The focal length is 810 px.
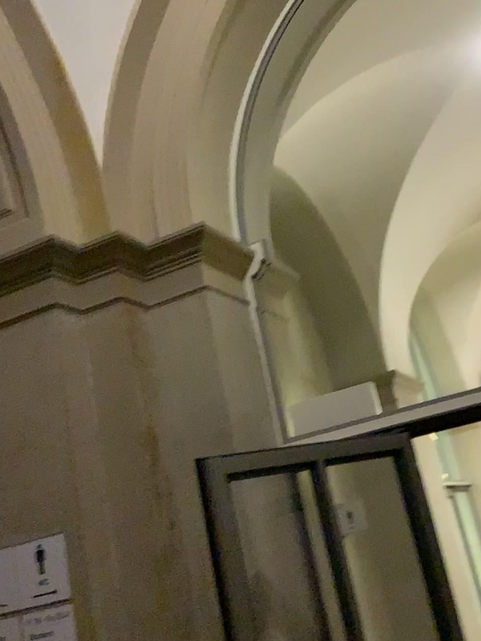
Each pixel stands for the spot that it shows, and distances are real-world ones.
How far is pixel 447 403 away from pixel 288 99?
1818 millimetres

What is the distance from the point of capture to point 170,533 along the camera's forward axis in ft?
9.29

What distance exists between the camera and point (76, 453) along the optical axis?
281cm

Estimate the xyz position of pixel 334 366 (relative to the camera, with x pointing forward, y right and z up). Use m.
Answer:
(3.64, 0.42, -0.20)

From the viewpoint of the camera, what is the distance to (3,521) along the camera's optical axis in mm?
2883

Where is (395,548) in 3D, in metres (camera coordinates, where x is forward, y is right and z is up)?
(2.68, 0.50, -0.74)

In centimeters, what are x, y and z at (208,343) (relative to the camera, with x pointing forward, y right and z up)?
(308, -12, -8)

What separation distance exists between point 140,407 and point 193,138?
43.4 inches

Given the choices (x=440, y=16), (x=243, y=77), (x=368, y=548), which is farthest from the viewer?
(x=440, y=16)

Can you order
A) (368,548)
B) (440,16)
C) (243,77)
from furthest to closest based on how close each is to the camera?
(440,16) → (243,77) → (368,548)

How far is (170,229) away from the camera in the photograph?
3134 millimetres

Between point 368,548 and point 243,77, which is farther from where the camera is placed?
point 243,77

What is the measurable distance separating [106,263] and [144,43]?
950mm

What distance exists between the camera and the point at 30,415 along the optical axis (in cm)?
290

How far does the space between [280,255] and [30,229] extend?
126 cm

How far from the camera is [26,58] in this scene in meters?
3.13

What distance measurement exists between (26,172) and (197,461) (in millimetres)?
1283

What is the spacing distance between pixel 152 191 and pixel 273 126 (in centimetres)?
93

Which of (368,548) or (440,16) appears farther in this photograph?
(440,16)

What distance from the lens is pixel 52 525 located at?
277cm

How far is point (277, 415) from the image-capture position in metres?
3.18

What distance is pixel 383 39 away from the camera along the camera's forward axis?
15.8 feet
